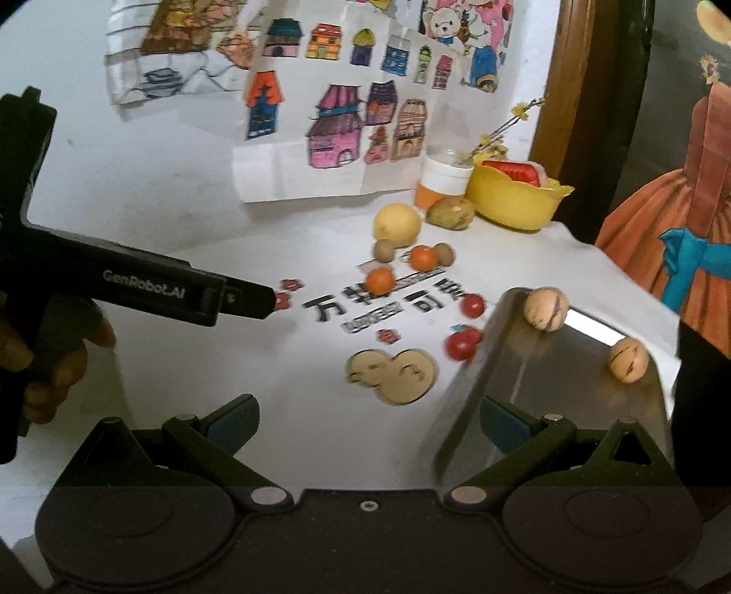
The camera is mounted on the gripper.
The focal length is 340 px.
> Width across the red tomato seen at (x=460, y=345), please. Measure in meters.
Around 0.025 m.
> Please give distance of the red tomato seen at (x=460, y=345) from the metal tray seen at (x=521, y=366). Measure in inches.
Around 2.5 in.
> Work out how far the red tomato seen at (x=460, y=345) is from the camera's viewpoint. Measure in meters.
Around 0.272 m.
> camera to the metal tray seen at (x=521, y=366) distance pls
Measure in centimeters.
Around 27.8 cm.
